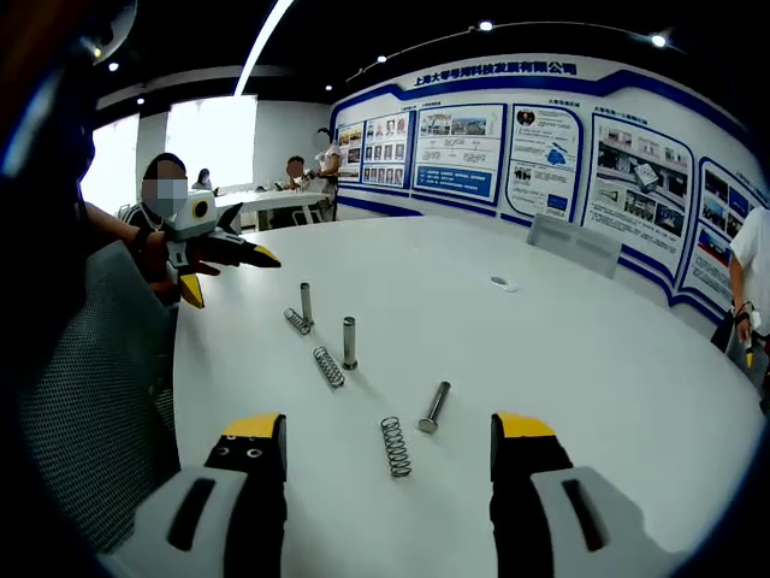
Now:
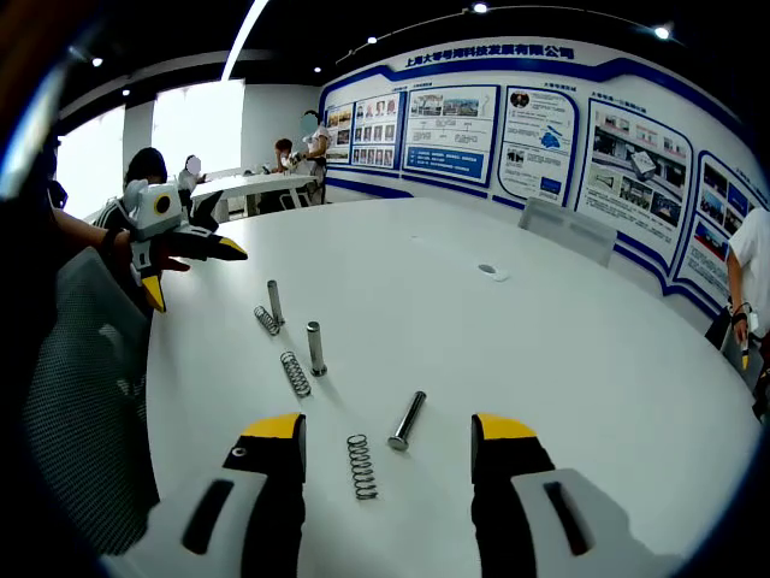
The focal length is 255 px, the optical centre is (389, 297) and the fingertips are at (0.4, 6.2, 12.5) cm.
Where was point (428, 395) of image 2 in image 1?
[451, 386]
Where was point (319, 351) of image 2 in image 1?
[352, 345]
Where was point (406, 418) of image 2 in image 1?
[434, 403]
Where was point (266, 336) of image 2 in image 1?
[297, 335]
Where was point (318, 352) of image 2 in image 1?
[351, 346]
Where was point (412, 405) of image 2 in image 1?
[440, 392]
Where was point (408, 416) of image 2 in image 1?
[438, 400]
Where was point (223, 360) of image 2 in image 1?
[255, 356]
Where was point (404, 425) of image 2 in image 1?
[436, 409]
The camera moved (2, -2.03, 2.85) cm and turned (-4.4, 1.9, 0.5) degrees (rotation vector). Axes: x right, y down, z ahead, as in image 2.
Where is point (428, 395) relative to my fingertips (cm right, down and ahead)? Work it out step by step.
In image 1: (451, 386)
Lens distortion: small
With the camera's turn undone = (451, 386) rotated by (4.4, -1.9, -0.5) degrees = (441, 364)
Shift in y = 364 − 395 = -31 px
Pixels from centre = 364 − 297 = 67 px
Depth = (focal length × move down − pixels from centre × move ahead) ÷ shift = (255 × (-2.03) − 67 × 2.85) ÷ (-31) = (-517.65 − 190.95) ÷ (-31) = -708.6 ÷ (-31) = 22.9 cm
Right of the camera ≈ 3.8 cm
Down from the camera ≈ 9.4 cm
Offset = (right, down, depth) − fingertips = (3.8, 9.4, 22.9) − (0.4, 6.2, 12.5) = (3.4, 3.2, 10.4) cm
Between the fingers? no
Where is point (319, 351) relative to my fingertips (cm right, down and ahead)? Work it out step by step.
In image 1: (352, 345)
Lens distortion: too large to triangulate
Depth ≈ 22.3 cm
Right of the camera ≈ -6.4 cm
Down from the camera ≈ 4.9 cm
Offset = (right, down, depth) − fingertips = (-6.4, 4.9, 22.3) − (0.4, 6.2, 12.5) = (-6.8, -1.3, 9.8) cm
Between the fingers? no
